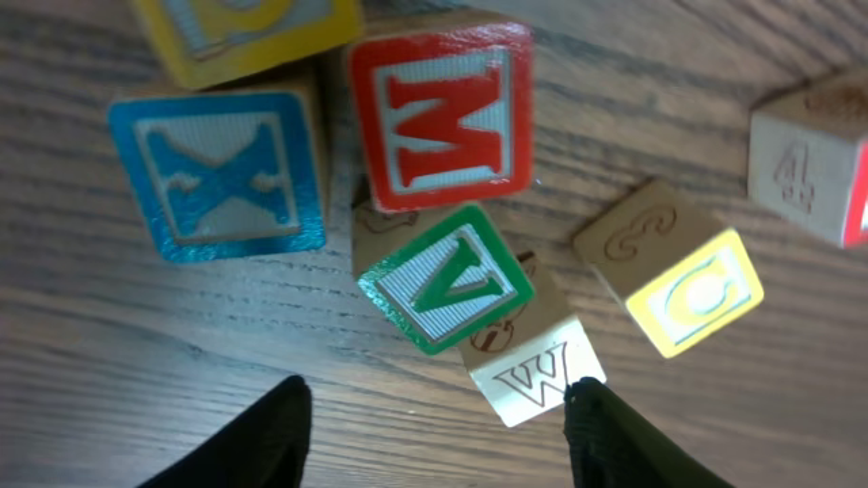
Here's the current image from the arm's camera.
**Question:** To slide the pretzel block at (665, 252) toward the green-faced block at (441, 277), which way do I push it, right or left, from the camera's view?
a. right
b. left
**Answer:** b

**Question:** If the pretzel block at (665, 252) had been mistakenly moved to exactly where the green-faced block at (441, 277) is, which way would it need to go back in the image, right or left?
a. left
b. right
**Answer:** b

